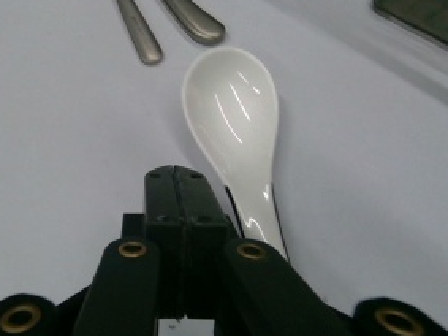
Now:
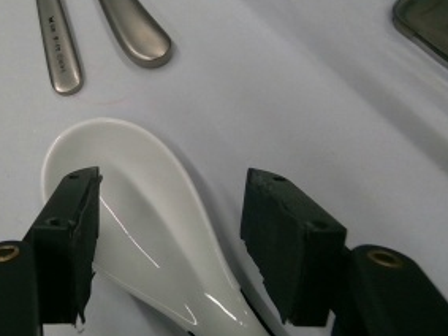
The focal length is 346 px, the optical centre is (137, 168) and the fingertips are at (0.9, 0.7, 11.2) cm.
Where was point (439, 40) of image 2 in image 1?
[407, 17]
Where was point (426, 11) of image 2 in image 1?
[396, 0]
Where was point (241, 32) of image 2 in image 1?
[270, 20]
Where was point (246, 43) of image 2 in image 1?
[275, 27]
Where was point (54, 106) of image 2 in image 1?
[145, 73]
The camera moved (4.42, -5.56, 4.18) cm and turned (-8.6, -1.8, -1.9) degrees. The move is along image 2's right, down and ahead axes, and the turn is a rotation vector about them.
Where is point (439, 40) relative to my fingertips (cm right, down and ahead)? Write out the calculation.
Match in image 1: (407, 17)
Lens distortion: small
Without the rotation = (407, 17) rotated by (8.6, 1.8, 1.9) degrees = (455, -44)
Disparity in y = -44 - 40 = -84 px
Pixels from centre = -44 - 168 = -212 px
Depth = (focal length × move down - pixels from centre × move ahead) / disparity = (346 × (-5.56) - (-212) × 4.18) / (-84) = (-1923.76 - (-886.16)) / (-84) = -1037.6 / (-84) = 12.4 cm
Right of the camera ≈ 11.0 cm
Down from the camera ≈ -4.6 cm
Offset = (right, down, depth) - fingertips = (11.0, -4.6, 12.4) - (0.9, 0.7, 11.2) = (10.1, -5.3, 1.2) cm
Between the fingers? no
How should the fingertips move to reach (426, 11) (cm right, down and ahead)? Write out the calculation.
Match in image 1: (396, 0)
Lens distortion: small
Without the rotation = (396, 0) rotated by (8.6, 1.8, 1.9) degrees = (445, -65)
Disparity in y = -65 - 11 = -76 px
Pixels from centre = -65 - 168 = -233 px
Depth = (focal length × move down - pixels from centre × move ahead) / disparity = (346 × (-5.56) - (-233) × 4.18) / (-76) = (-1923.76 - (-973.94)) / (-76) = -949.82 / (-76) = 12.5 cm
Right of the camera ≈ 10.6 cm
Down from the camera ≈ -5.7 cm
Offset = (right, down, depth) - fingertips = (10.6, -5.7, 12.5) - (0.9, 0.7, 11.2) = (9.7, -6.4, 1.3) cm
Between the fingers? no
